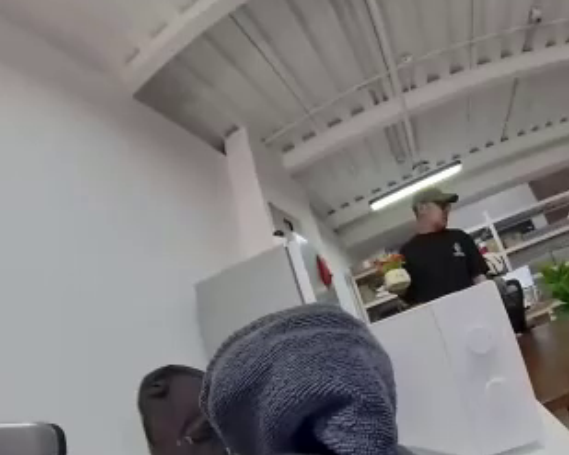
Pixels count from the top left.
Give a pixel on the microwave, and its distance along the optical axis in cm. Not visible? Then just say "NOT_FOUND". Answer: <461, 371>, 27.1 cm
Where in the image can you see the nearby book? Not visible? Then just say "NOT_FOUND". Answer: NOT_FOUND
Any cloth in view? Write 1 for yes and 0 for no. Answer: 1
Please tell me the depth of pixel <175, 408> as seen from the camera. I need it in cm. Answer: 70.8 cm.
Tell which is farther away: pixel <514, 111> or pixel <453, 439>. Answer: Pixel <514, 111>.
